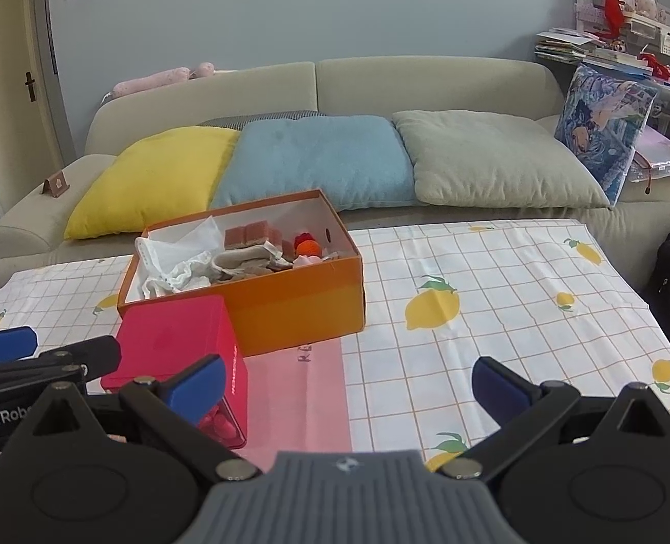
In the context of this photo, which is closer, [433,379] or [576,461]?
[576,461]

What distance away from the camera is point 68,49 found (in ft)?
4.024

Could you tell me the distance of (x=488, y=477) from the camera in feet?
0.177

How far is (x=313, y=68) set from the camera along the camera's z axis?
4.114 feet

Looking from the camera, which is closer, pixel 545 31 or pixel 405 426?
pixel 405 426

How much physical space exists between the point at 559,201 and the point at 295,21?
1178 mm

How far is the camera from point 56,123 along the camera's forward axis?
7.690ft

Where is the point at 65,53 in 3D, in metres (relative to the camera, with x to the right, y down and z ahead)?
(-1.255, -0.996, 1.235)

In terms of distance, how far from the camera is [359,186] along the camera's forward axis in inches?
28.47

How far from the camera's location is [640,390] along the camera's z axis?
0.226 ft

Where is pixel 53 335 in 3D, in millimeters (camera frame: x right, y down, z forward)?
(-484, 110, 526)

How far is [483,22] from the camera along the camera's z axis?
124.7cm

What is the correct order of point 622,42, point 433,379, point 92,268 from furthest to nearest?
point 622,42 > point 92,268 > point 433,379

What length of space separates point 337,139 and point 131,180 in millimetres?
479

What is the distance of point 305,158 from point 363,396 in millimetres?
516

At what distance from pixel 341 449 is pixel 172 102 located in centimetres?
138.2

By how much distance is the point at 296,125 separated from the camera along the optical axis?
897 millimetres

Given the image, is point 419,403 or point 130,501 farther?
point 419,403

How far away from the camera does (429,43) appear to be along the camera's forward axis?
1309 millimetres

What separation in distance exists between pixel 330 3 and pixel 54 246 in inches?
50.03

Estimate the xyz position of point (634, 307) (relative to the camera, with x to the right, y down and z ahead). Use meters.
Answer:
(0.469, 0.057, 0.471)

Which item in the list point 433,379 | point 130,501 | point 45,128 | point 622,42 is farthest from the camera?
point 45,128

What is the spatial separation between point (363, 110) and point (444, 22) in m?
0.547
